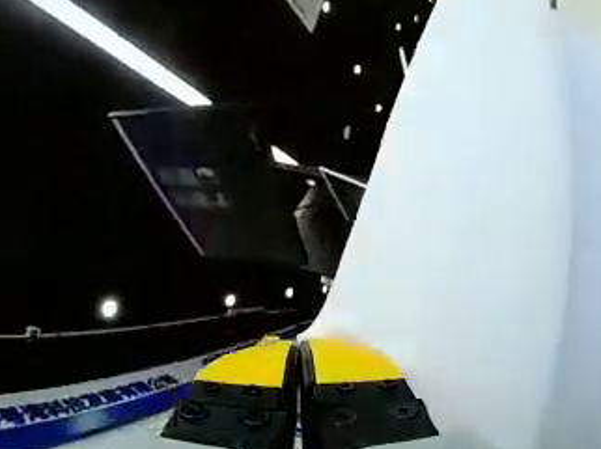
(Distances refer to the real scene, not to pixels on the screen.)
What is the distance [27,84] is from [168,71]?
849mm

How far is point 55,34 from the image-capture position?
1.692 m

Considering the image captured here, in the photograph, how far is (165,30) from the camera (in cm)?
236.5

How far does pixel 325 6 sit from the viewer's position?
3.606 m

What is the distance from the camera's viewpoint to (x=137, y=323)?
3142 mm

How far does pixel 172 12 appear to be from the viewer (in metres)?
2.346

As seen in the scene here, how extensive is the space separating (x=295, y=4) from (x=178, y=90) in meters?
1.524

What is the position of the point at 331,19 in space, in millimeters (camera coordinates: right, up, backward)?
(353, 2286, -3984)

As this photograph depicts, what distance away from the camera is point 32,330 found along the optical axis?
2.237m

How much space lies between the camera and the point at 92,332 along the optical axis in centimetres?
271.0

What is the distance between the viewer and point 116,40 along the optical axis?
64.85 inches

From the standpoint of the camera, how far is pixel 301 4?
121.78 inches

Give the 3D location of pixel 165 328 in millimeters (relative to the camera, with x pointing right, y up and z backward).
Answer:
(-1227, -990, -3404)

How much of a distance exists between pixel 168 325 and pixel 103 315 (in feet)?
2.562

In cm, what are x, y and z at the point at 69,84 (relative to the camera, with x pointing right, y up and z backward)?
(-135.8, 77.4, -191.8)
